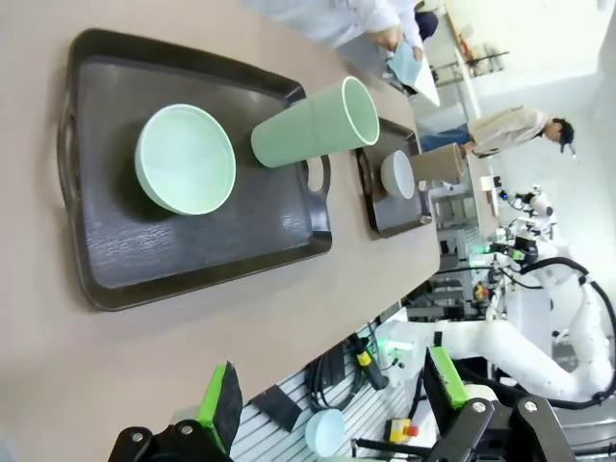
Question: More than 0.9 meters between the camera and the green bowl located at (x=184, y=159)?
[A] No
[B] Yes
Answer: A

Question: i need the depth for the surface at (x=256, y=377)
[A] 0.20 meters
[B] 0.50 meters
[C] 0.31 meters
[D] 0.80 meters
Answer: B

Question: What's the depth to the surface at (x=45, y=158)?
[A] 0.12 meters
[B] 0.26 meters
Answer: B

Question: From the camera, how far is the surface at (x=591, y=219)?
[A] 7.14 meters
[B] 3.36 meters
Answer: B

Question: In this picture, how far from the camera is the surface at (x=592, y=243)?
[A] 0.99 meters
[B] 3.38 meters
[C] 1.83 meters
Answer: B

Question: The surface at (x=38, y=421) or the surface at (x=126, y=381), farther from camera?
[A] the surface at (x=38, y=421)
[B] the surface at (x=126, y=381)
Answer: B

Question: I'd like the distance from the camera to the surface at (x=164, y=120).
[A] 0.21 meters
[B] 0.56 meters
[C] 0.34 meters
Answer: C

